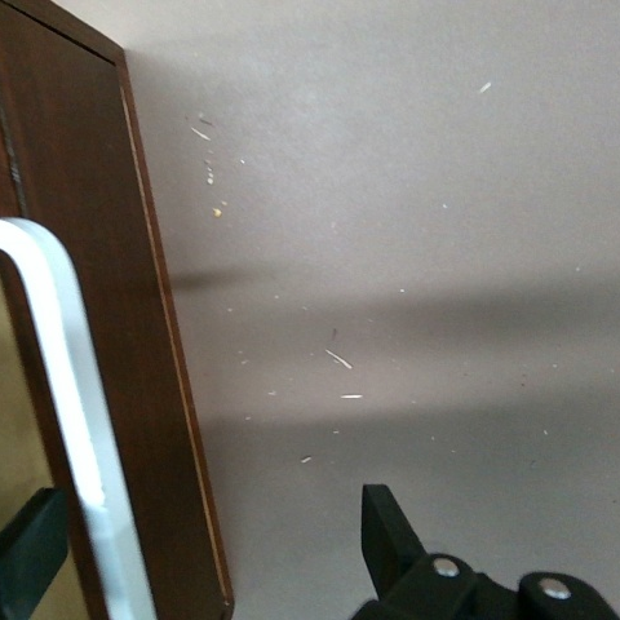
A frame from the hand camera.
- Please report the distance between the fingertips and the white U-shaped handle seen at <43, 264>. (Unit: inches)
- 3.7 in
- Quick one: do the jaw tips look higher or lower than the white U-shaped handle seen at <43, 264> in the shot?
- lower
